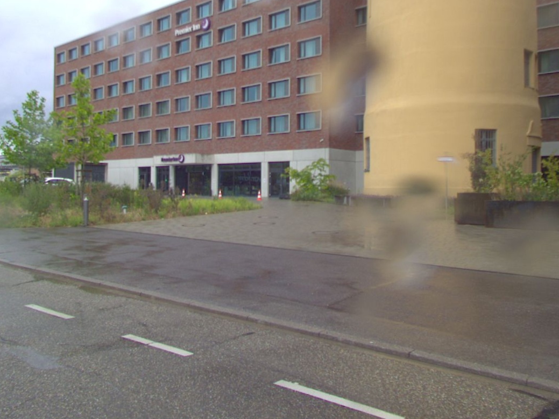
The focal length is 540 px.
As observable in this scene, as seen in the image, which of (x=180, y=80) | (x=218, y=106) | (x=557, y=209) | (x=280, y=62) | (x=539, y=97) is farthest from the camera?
(x=180, y=80)

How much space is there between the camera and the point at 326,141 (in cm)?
4369

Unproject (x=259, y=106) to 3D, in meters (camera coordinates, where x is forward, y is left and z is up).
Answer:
(47.94, 1.87, 9.07)

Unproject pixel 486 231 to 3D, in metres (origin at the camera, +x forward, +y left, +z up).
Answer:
(14.13, -5.18, -0.51)

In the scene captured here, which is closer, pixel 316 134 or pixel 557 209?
pixel 557 209

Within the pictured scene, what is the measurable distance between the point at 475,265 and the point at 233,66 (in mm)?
43142

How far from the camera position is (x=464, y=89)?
26.2 metres

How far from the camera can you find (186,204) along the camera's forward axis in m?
21.1

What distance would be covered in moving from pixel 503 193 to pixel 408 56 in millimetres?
12503

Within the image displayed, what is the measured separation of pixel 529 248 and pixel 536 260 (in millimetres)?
1332

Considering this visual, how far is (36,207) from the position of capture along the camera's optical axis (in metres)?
17.5

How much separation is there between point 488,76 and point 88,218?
19.5m

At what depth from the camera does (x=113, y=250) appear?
10880 millimetres

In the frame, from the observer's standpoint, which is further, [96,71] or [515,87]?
[96,71]

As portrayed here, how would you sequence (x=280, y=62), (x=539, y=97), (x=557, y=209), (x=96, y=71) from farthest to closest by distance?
1. (x=96, y=71)
2. (x=280, y=62)
3. (x=539, y=97)
4. (x=557, y=209)

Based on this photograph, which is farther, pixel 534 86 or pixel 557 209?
pixel 534 86

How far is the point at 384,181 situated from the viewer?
93.4 ft

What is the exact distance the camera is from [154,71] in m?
57.6

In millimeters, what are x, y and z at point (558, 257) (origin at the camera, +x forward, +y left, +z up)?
(10496, -5106, -840)

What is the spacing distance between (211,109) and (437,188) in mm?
30349

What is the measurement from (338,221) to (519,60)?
15492mm

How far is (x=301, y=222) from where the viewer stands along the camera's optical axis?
17195 millimetres

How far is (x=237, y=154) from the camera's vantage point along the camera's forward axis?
164 feet
